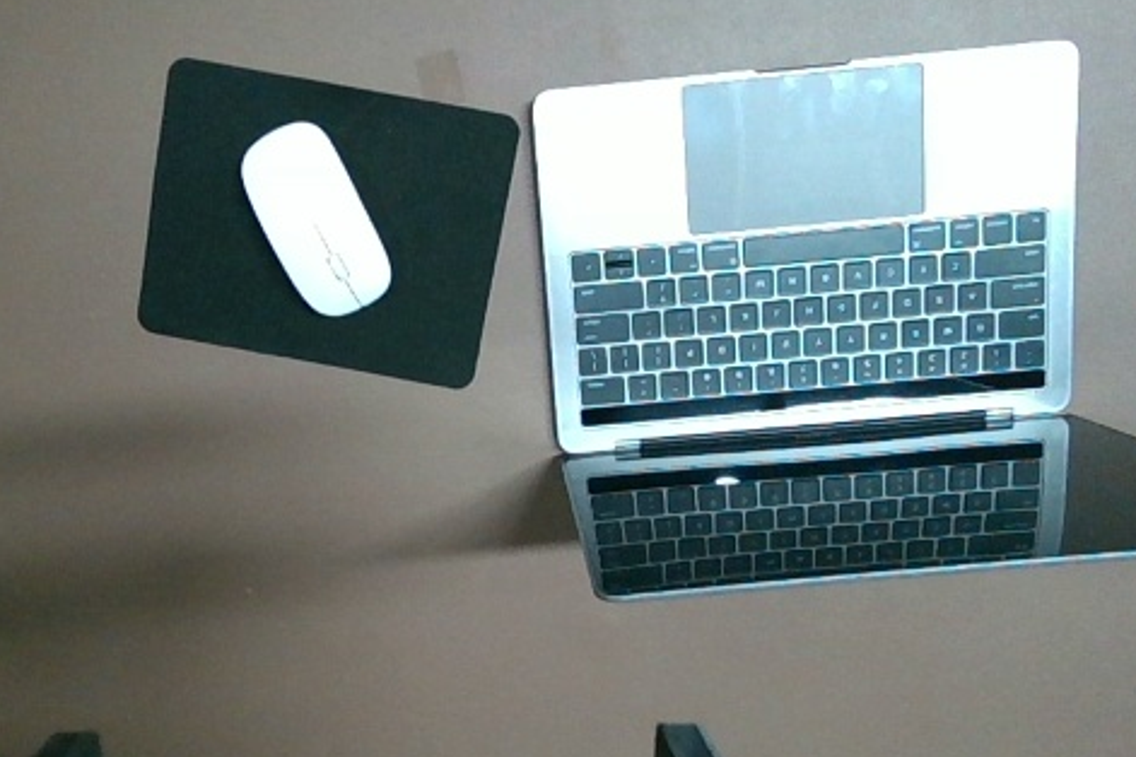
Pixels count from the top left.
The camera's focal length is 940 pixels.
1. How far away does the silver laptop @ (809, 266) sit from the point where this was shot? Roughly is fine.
approx. 54 centimetres
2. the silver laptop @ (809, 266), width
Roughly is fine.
approx. 30 centimetres
